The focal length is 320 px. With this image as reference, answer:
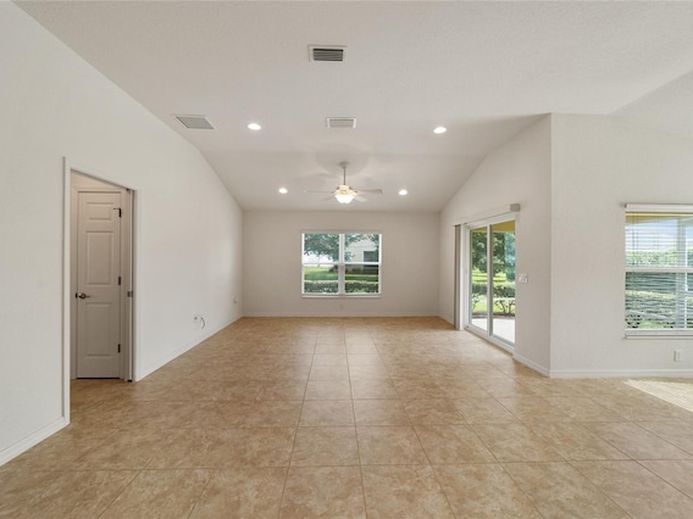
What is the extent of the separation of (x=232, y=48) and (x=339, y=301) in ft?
20.4

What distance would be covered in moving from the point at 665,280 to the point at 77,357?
7.16m

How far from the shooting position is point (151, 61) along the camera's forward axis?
2.82 metres

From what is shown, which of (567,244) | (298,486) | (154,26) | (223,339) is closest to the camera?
(298,486)

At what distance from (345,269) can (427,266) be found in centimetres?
206

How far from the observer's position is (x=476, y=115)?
386 cm

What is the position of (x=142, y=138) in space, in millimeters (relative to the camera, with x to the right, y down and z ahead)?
(-2357, -1397, 3732)

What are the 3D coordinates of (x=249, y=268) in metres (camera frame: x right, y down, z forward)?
(-2.39, 0.23, 7.96)

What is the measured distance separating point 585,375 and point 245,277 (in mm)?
6794

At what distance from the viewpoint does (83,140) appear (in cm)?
290

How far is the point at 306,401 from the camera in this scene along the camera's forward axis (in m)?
3.20

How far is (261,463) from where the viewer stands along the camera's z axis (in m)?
2.22

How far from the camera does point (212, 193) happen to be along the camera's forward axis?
5.89 m

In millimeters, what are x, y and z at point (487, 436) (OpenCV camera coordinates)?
(1115, 1408, 2551)

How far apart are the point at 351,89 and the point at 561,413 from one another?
3678mm

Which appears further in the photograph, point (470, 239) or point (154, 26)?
point (470, 239)

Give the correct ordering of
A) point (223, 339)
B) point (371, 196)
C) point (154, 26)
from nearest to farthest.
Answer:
point (154, 26)
point (223, 339)
point (371, 196)

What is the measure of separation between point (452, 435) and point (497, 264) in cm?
364

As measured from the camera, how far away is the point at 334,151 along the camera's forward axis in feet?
16.8

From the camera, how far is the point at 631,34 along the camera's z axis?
95.9 inches

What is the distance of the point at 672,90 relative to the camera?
3181 millimetres

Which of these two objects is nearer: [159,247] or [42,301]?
[42,301]

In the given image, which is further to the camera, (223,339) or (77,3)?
(223,339)
